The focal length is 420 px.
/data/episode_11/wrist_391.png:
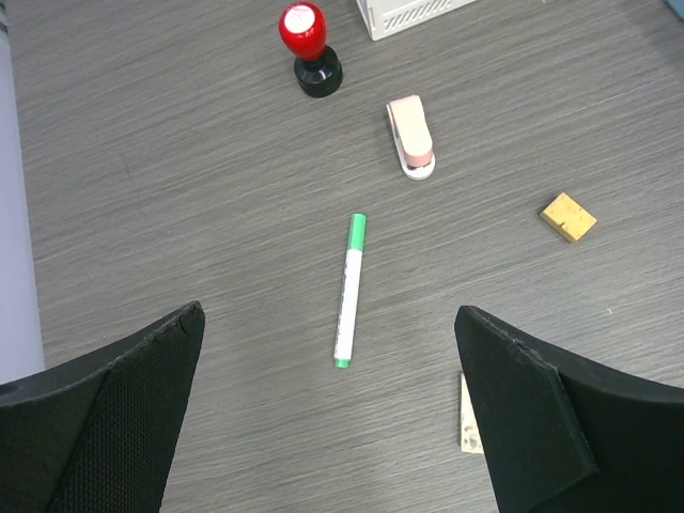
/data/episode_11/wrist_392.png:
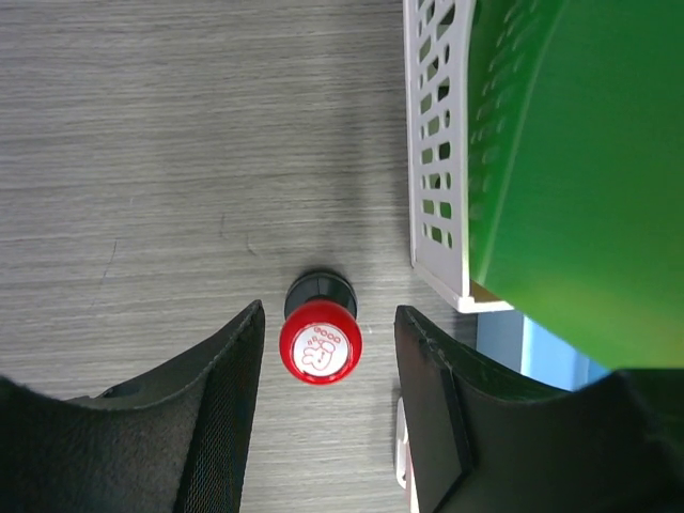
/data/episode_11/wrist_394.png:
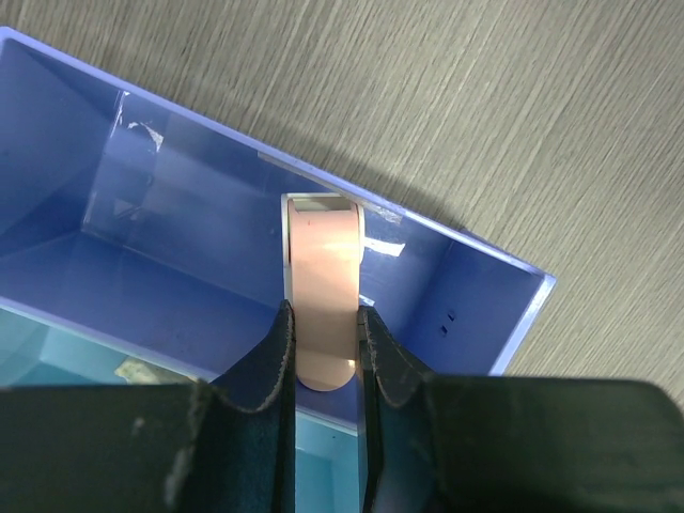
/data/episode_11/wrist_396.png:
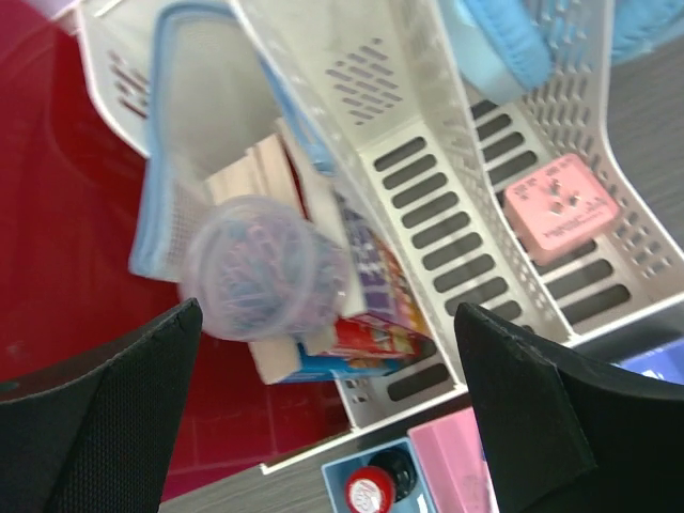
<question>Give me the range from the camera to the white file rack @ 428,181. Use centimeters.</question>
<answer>41.9 cm</answer>
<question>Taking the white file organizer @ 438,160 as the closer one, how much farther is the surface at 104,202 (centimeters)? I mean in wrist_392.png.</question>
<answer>5.2 cm</answer>
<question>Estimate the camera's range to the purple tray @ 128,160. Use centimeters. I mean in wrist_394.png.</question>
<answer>18.2 cm</answer>
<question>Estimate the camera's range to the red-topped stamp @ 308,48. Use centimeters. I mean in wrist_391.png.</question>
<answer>32.0 cm</answer>
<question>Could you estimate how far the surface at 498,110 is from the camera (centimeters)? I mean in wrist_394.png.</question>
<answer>18.5 cm</answer>
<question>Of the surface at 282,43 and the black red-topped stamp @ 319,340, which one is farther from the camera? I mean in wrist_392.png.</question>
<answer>The surface at 282,43</answer>
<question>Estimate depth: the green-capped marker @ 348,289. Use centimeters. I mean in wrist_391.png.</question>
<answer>33.2 cm</answer>
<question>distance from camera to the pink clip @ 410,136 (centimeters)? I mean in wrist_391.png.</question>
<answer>31.5 cm</answer>
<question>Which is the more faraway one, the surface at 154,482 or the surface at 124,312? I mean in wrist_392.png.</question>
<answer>The surface at 124,312</answer>
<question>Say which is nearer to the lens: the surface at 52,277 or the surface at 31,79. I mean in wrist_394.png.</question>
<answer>The surface at 31,79</answer>
